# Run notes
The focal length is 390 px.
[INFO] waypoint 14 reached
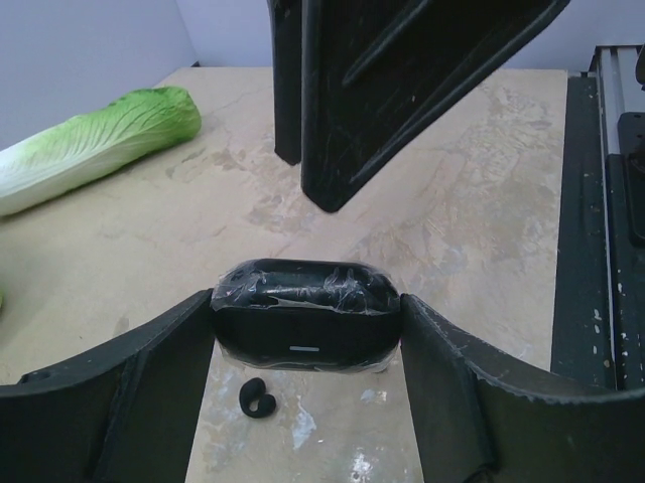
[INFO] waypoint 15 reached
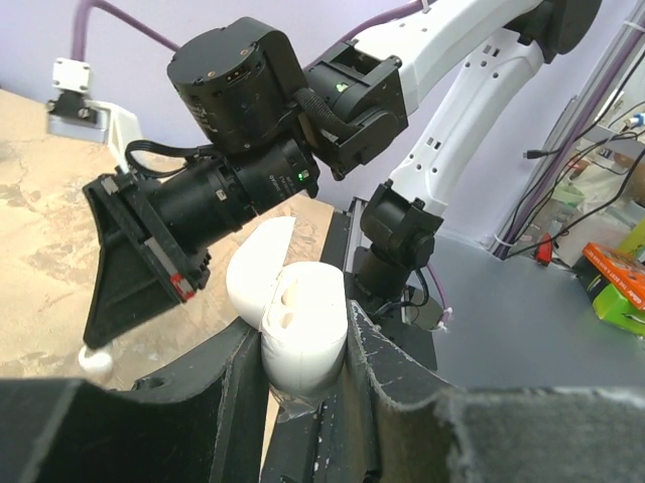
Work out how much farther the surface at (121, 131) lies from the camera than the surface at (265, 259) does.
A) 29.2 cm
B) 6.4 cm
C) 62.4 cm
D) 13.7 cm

D

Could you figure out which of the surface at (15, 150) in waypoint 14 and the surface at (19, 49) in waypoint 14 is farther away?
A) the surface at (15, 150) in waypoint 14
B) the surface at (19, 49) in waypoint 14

B

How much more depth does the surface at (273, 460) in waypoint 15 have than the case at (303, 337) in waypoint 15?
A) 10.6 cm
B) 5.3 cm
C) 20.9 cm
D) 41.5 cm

C

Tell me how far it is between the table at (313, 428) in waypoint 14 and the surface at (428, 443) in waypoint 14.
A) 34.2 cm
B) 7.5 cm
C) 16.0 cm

C

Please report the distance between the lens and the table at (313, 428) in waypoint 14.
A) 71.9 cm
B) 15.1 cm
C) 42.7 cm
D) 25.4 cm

D

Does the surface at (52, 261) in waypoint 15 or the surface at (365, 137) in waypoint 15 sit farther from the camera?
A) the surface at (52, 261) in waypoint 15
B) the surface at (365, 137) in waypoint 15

A

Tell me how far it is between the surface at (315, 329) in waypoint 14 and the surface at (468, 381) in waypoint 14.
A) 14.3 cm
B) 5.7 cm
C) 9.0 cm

B

